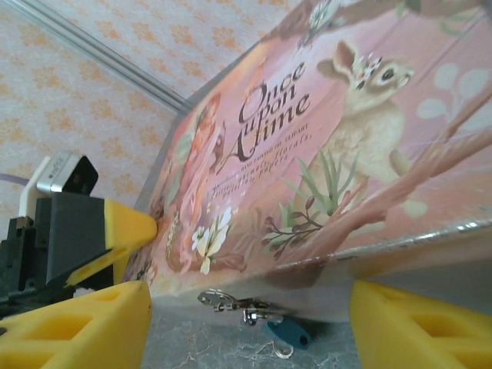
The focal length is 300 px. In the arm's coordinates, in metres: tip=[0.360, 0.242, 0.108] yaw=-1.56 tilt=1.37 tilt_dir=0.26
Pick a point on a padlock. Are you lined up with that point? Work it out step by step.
Padlock: pixel (290, 332)
Going straight down, the gripper lands at: (266, 301)
Offset right in the picture ~ -0.047 m (measured in the arm's xy plane; from this camera angle, the point appears right of the landing spot)
Offset up in the picture ~ 0.017 m (measured in the arm's xy plane; from this camera angle, the point appears below the landing spot)
Picture right, in the arm's axes = (cos(yaw), sin(yaw)) = (cos(-1.56), sin(-1.56)) = (0.011, -1.000)
Picture up, in the arm's axes = (-sin(yaw), cos(yaw)) = (1.000, 0.011)
Move = offset right * picture right + offset up * picture up = -0.047 * (0.011, -1.000) + 0.017 * (1.000, 0.011) = (0.016, 0.047) m
New position = tip + move = (0.360, 0.242) + (0.016, 0.047) = (0.376, 0.289) m
Distance to move = sqrt(0.016**2 + 0.047**2) = 0.050 m
Lined up (within 0.02 m)? 0.050 >= 0.02, so no
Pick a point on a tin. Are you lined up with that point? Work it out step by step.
Tin: pixel (323, 154)
Going straight down, the gripper lands at: (266, 301)
Offset right in the picture ~ 0.034 m
Offset up in the picture ~ 0.042 m
Picture right, in the arm's axes = (cos(yaw), sin(yaw)) = (cos(-1.56), sin(-1.56)) = (0.011, -1.000)
Picture up, in the arm's axes = (-sin(yaw), cos(yaw)) = (1.000, 0.011)
Move = offset right * picture right + offset up * picture up = 0.034 * (0.011, -1.000) + 0.042 * (1.000, 0.011) = (0.042, -0.034) m
New position = tip + move = (0.360, 0.242) + (0.042, -0.034) = (0.402, 0.208) m
Distance to move = sqrt(0.042**2 + (-0.034)**2) = 0.054 m
Lined up (within 0.02 m)? 0.054 >= 0.02, so no
